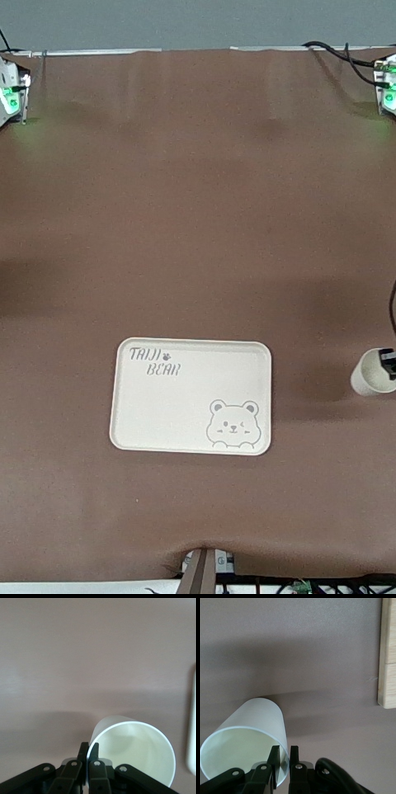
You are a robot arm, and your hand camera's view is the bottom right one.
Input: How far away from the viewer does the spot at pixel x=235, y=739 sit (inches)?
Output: Approx. 7.0 inches
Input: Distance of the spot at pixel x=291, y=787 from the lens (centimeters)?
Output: Approx. 8.8 centimeters
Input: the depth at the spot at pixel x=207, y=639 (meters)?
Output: Approx. 0.165 meters
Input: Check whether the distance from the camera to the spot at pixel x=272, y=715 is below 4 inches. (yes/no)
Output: No
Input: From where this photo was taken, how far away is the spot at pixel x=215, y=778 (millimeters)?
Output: Approx. 102 millimeters
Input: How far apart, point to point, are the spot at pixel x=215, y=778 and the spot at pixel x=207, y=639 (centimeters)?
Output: Approx. 13.8 centimeters
